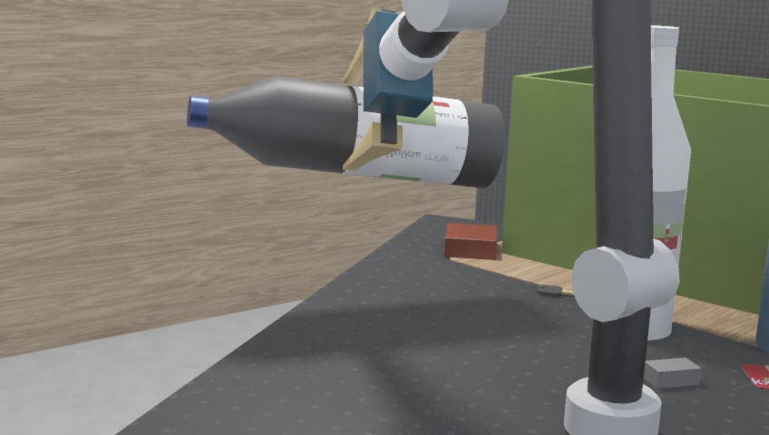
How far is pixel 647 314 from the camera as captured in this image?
79.2 centimetres

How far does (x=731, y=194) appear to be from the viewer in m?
1.11

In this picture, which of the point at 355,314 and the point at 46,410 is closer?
the point at 355,314

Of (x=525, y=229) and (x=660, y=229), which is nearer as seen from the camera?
(x=660, y=229)

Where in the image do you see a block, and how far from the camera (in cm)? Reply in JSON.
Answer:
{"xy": [672, 372], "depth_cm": 92.1}

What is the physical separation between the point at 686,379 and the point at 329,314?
0.36 m

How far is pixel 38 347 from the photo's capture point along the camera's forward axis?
339.3 centimetres

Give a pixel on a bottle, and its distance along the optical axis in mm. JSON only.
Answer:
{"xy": [338, 128], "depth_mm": 1011}

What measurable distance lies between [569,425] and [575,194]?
459mm

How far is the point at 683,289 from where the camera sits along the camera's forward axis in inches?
45.92

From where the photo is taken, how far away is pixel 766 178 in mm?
1087

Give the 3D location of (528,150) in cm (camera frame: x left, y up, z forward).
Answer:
(-17.2, 8.0, 126.0)

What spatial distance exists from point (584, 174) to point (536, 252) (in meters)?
0.12

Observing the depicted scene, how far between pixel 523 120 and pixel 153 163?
7.942ft

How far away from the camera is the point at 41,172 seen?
10.732 ft

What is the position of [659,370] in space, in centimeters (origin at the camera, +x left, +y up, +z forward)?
(-24.0, -13.3, 92.1)

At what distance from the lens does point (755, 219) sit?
1.10 m

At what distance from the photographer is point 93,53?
129.43 inches

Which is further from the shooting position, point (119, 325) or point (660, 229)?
point (119, 325)
